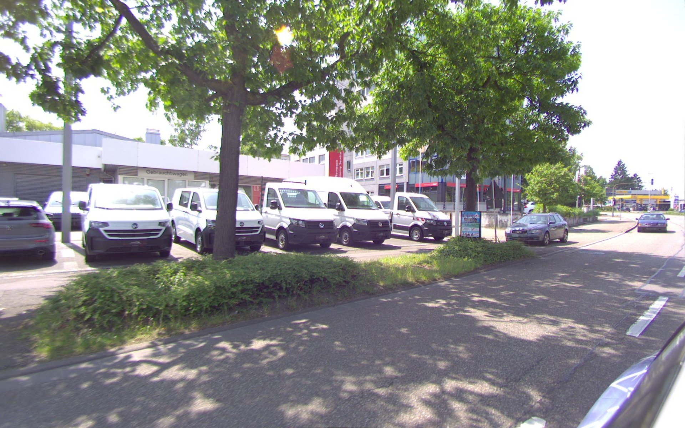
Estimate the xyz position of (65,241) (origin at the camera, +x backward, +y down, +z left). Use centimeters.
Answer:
(-1209, 103, 929)

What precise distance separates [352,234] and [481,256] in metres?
5.00

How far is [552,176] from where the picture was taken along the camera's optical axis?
2764 cm

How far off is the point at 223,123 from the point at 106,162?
13096 millimetres

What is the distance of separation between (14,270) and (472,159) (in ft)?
41.5

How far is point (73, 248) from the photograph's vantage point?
441 inches

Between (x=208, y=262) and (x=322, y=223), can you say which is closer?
(x=208, y=262)

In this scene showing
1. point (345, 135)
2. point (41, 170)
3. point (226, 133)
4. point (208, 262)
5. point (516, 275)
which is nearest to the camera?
point (208, 262)

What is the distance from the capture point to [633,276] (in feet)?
27.1

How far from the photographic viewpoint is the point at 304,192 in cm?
1426

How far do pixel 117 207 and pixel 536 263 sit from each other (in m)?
11.9

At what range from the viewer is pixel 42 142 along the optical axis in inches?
777

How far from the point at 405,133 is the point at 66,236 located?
11.8m

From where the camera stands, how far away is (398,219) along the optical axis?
58.6ft

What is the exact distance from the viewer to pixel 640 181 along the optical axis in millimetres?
67582

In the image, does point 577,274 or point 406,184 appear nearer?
point 577,274

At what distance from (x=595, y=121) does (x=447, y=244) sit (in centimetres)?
721

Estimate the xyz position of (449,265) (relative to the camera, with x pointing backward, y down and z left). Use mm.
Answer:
(-9400, 1413, -2971)

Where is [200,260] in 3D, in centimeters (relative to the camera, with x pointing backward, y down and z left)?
(-692, 94, 269)

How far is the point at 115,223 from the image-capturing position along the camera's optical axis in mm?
8636

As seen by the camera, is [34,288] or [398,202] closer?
[34,288]

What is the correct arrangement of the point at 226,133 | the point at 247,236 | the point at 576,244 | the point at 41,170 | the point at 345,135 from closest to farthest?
the point at 226,133
the point at 345,135
the point at 247,236
the point at 576,244
the point at 41,170

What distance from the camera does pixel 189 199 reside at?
38.5ft
